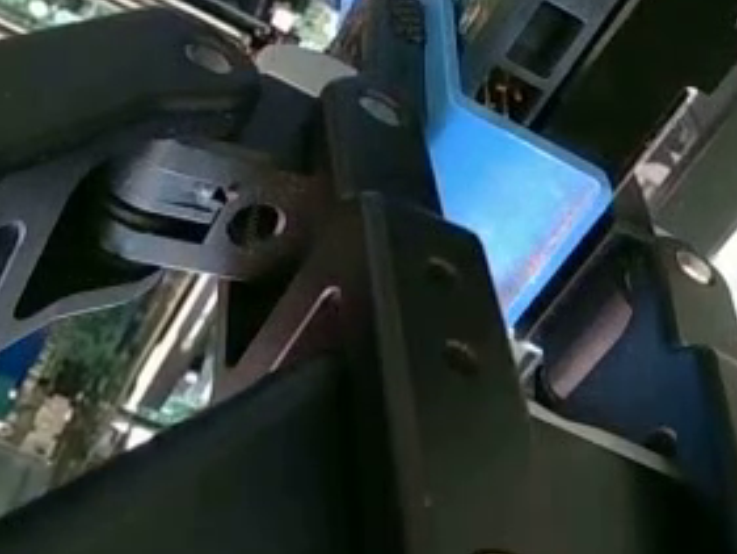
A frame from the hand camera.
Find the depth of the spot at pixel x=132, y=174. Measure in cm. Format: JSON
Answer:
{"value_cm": 10.4}
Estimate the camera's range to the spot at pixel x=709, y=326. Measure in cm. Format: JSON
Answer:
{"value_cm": 11.4}
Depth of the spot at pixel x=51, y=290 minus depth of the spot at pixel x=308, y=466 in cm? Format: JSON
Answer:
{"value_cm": 2.5}
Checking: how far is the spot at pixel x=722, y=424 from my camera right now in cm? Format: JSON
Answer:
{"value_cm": 9.2}
